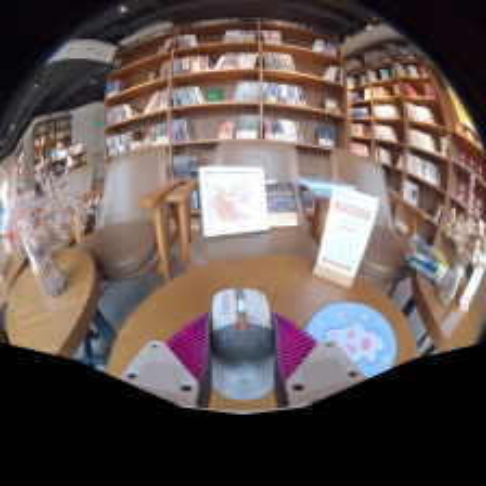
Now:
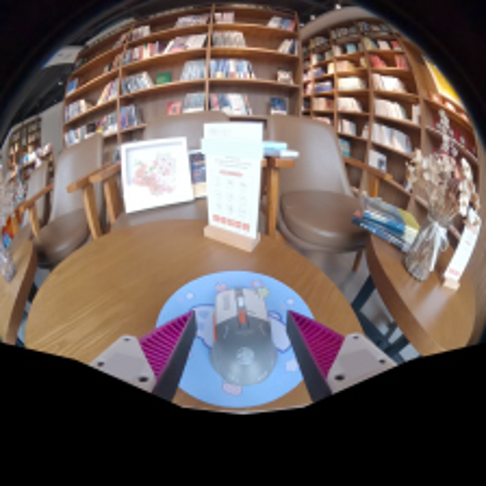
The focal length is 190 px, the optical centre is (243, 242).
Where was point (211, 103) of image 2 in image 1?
[265, 127]
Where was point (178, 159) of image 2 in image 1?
[255, 188]
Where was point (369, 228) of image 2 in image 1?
[415, 267]
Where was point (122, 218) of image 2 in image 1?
[199, 240]
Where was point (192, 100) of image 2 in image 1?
[246, 122]
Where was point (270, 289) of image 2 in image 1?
[368, 315]
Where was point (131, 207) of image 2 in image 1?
[210, 231]
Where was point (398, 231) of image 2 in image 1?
[433, 268]
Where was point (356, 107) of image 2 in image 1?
[392, 136]
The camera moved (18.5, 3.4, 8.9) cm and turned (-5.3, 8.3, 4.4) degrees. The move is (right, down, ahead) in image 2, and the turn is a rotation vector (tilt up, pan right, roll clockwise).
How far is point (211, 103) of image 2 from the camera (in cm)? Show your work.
Match in image 1: (265, 127)
Lens distortion: too large to triangulate
Depth by eye ≈ 131.5 cm
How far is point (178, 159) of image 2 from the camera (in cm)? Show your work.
Match in image 1: (255, 188)
Lens distortion: too large to triangulate
Depth by eye ≈ 70.2 cm
